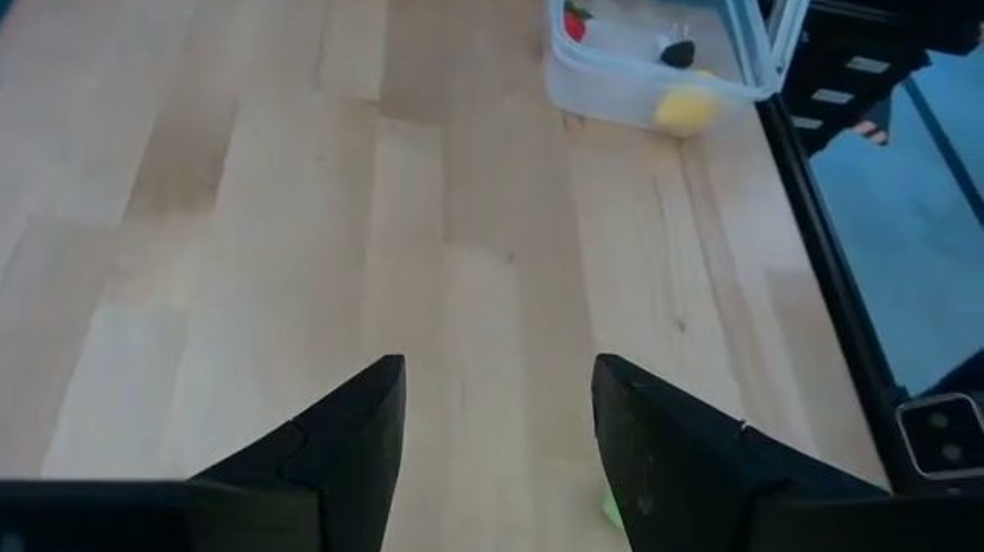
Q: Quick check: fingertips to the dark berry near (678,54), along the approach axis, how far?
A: 396 mm
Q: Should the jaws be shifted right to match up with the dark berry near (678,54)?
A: Yes
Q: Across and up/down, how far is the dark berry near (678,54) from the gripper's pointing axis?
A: 178 mm right, then 85 mm up
